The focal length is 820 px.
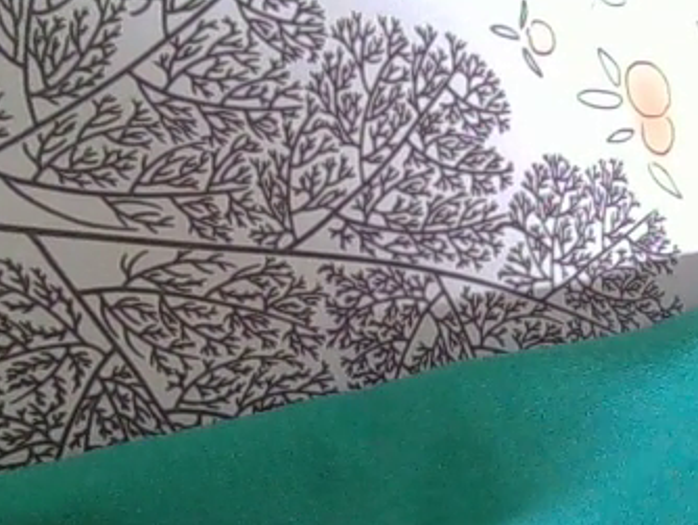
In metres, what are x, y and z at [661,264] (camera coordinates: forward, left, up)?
(0.137, -0.054, 0.000)

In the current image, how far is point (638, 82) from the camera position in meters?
0.138

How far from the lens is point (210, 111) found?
0.101m

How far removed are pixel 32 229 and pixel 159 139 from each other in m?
0.018

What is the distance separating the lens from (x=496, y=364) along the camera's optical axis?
0.359 ft

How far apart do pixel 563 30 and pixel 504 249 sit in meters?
0.037

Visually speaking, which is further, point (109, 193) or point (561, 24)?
point (561, 24)

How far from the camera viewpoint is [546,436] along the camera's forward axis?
10.7 centimetres

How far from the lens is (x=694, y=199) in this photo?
14.2cm

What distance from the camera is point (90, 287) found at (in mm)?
93

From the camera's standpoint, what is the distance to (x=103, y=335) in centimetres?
9.3

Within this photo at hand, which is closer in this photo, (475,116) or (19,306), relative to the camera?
(19,306)

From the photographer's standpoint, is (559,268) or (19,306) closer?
(19,306)

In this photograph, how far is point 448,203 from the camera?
0.117 m

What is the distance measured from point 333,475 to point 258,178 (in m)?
0.037

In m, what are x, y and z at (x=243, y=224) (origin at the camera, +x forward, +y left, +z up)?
(0.102, 0.013, 0.004)

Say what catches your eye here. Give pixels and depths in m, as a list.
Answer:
- teal cloth (586, 471): 0.109 m

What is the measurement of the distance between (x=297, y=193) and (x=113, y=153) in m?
0.023
